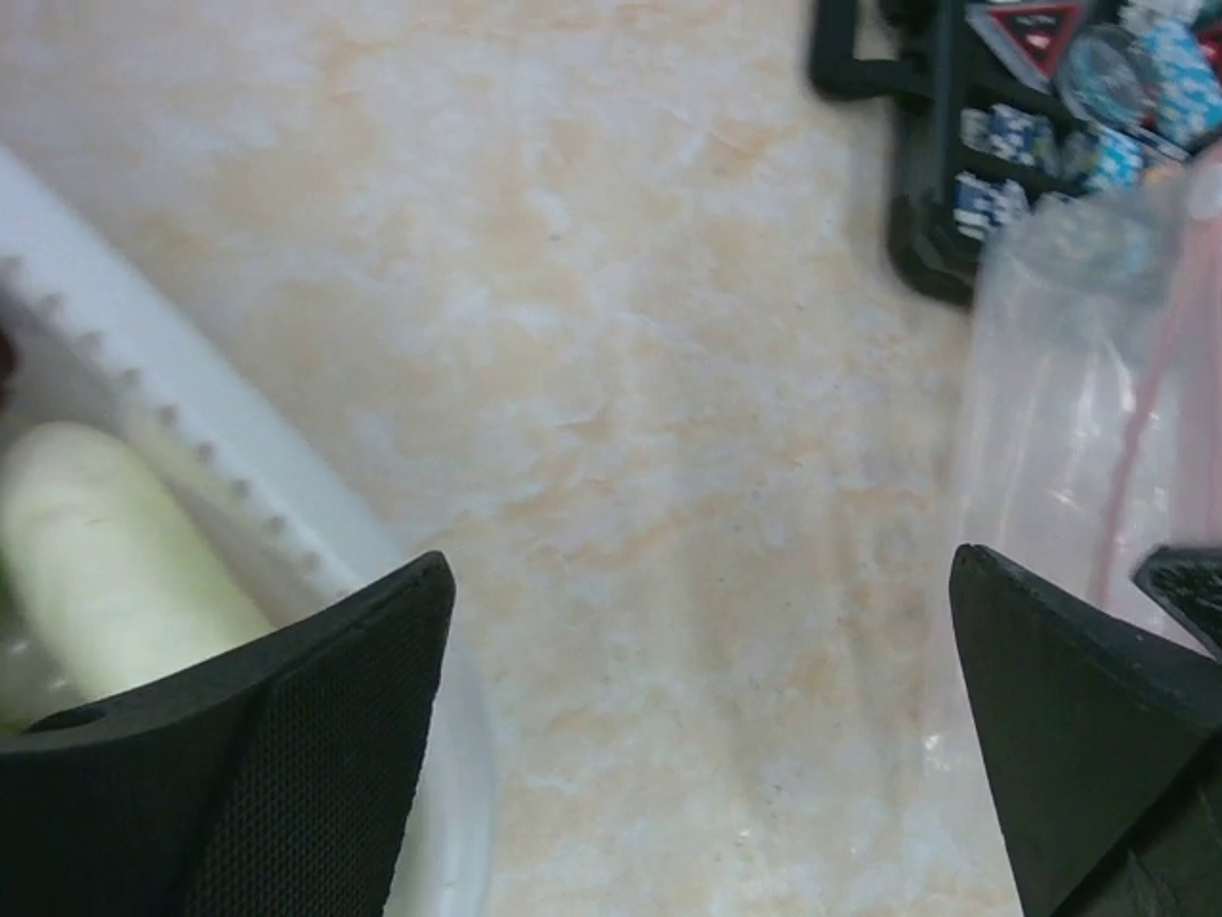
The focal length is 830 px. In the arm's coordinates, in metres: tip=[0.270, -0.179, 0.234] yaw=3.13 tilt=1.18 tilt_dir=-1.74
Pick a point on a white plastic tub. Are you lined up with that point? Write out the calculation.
White plastic tub: at (128, 373)
Where the gripper would land, going straight down: (519, 641)
Gap right in the picture ≈ -0.115 m
Gap up in the picture ≈ 0.049 m
Picture right, in the arm's axes = (cos(yaw), sin(yaw)) = (cos(3.13), sin(3.13)) = (-1.000, 0.012)
Picture up, in the arm's axes = (-sin(yaw), cos(yaw)) = (-0.012, -1.000)
Move = gap right × picture right + gap up × picture up = -0.115 × (-1.000, 0.012) + 0.049 × (-0.012, -1.000) = (0.114, -0.050) m
New position = tip + move = (0.270, -0.179) + (0.114, -0.050) = (0.384, -0.229) m
Length of the move = √(0.114² + (-0.050)²) = 0.124 m
Lined up (within 0.02 m)? 0.124 ≥ 0.02, so no
